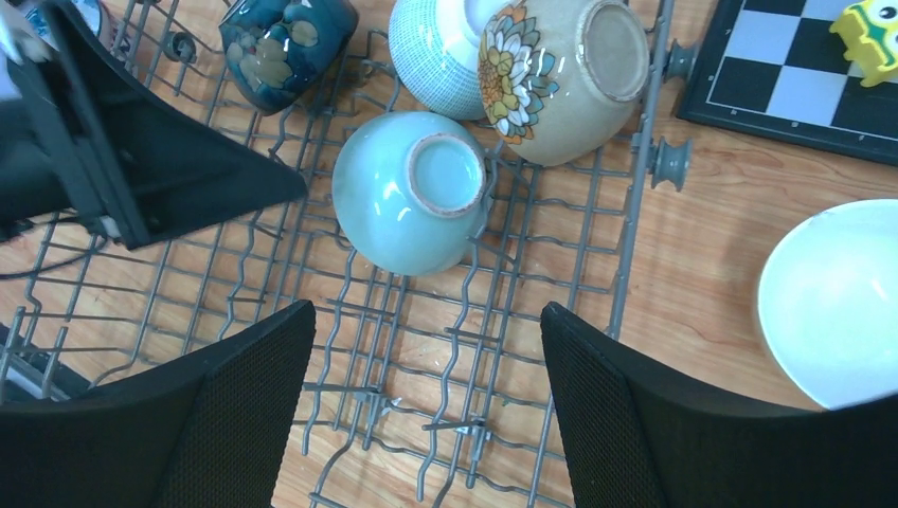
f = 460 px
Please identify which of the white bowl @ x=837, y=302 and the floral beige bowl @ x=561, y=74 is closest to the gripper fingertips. floral beige bowl
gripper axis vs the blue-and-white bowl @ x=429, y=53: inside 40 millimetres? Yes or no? yes
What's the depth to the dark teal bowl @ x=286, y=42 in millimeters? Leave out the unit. 334
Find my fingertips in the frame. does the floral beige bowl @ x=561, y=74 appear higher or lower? higher
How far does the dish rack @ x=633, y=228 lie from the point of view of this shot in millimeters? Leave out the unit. 235
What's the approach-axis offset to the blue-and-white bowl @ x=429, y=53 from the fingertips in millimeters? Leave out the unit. 220
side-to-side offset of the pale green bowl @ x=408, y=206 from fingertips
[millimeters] left 17
